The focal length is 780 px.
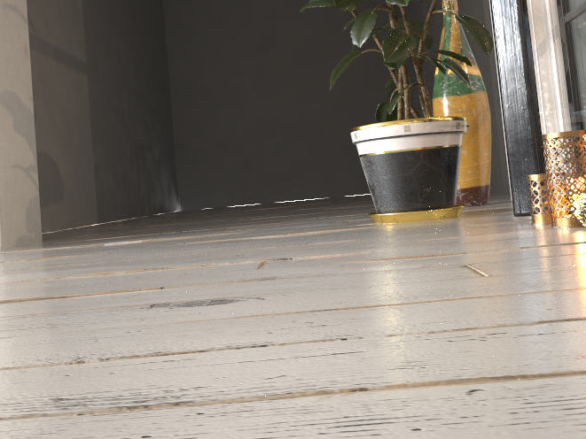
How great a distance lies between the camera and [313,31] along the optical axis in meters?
8.78

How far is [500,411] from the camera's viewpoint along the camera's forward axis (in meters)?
0.42

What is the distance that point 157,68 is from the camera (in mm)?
8221

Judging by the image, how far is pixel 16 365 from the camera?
2.15 feet

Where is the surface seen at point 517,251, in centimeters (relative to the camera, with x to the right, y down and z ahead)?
(34, 5, 122)

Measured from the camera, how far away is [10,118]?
9.88 feet

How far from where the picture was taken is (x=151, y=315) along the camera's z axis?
87 cm

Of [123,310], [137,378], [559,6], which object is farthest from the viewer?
[559,6]

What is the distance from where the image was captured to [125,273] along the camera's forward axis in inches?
56.6

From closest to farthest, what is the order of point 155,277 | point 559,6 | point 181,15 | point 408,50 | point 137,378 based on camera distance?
point 137,378, point 155,277, point 559,6, point 408,50, point 181,15

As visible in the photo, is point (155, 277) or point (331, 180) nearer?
point (155, 277)

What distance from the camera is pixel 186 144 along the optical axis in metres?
8.89

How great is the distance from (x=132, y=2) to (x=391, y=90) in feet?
17.2

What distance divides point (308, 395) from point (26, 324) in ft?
1.66

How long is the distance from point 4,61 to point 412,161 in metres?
1.69

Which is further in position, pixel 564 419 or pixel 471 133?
pixel 471 133

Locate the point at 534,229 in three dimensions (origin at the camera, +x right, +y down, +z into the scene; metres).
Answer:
(0.47, 0.02, 1.56)

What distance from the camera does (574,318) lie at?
63cm

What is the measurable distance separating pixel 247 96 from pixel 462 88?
6.11 meters

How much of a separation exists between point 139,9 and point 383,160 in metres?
5.85

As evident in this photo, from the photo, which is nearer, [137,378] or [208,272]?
[137,378]

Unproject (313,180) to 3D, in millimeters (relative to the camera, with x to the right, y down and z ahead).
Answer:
(229, -448, 8845)

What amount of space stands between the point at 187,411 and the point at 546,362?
8.8 inches
